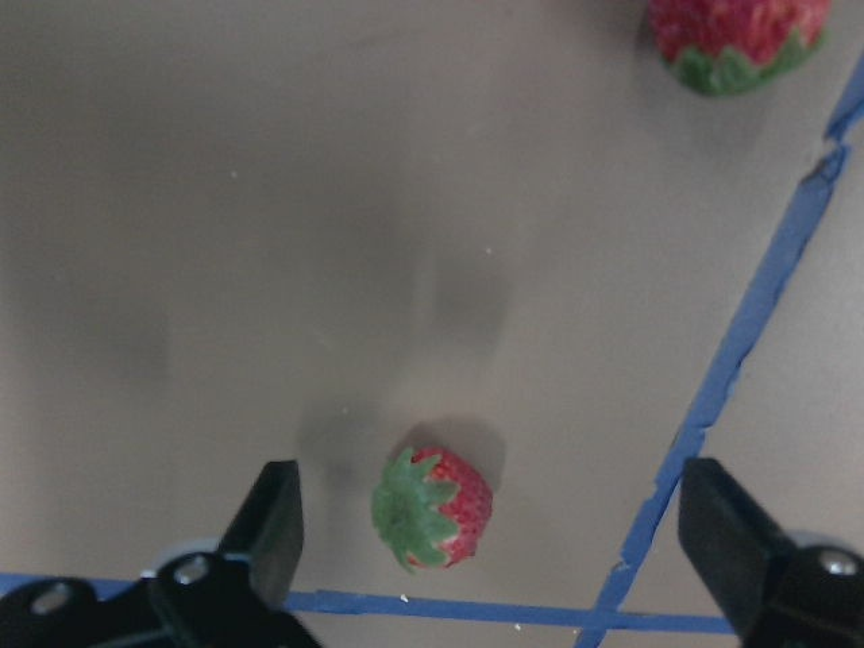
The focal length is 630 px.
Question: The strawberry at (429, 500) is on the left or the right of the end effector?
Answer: left

